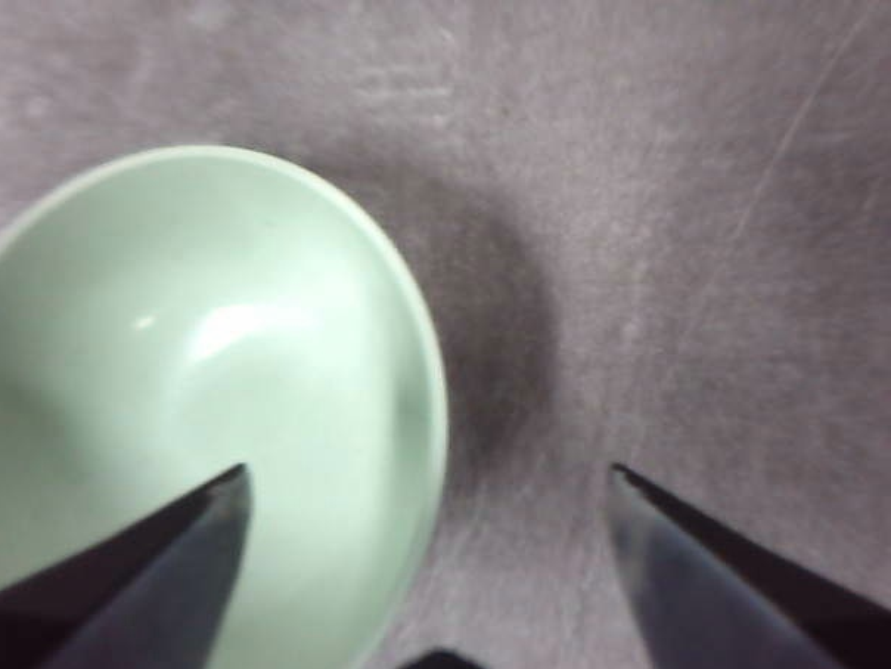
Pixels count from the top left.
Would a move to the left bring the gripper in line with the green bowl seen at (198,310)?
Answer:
yep
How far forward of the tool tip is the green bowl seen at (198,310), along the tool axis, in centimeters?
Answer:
6.7 cm
